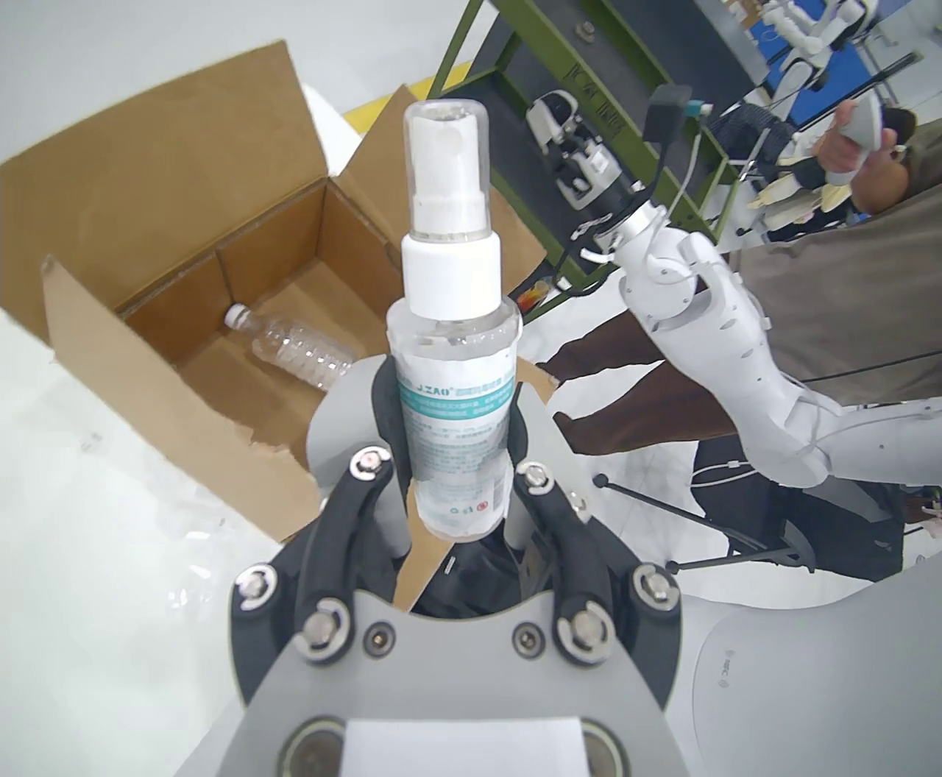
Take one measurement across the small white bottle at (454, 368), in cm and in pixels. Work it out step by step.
True size ≈ 14.0 cm
Opposite edges: (454, 100), (454, 540)
Size in the image = 540 − 100 = 440 px
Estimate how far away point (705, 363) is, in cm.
44.3
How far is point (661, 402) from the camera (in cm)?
77.4
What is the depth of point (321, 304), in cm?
50.8
